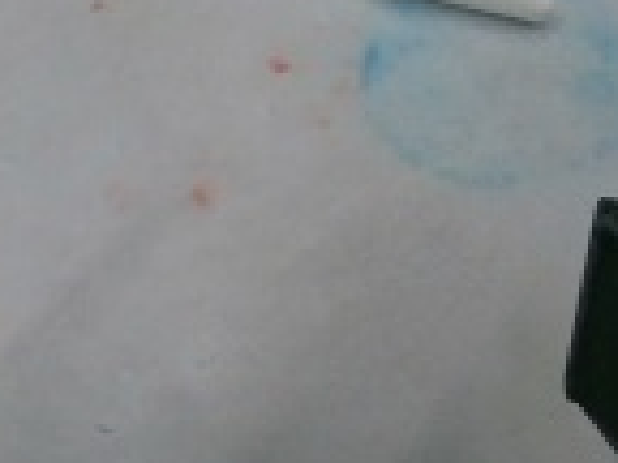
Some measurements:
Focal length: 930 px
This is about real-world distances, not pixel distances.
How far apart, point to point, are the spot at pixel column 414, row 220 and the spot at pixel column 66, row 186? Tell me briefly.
Just about 2.3 inches.

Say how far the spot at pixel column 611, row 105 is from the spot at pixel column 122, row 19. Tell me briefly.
My estimate is 3.5 inches.

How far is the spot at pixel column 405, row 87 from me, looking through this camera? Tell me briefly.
Around 6.2 inches.

